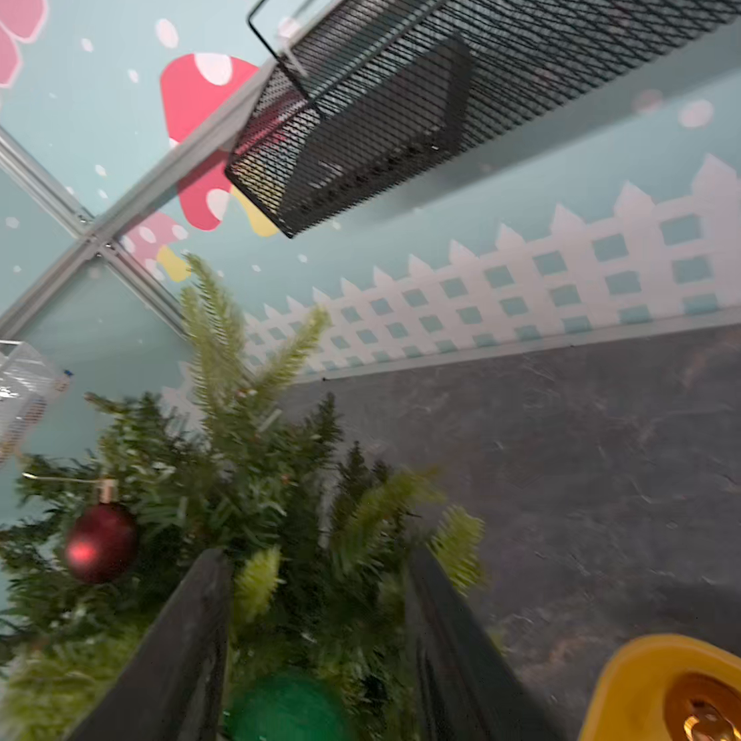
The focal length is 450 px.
Question: Could the gripper sweep through the whole right half of the photo and hit the red ornament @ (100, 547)?
Answer: no

Question: To move the red ornament off the picture by the shortest route, should it be slid left or right?
Answer: left

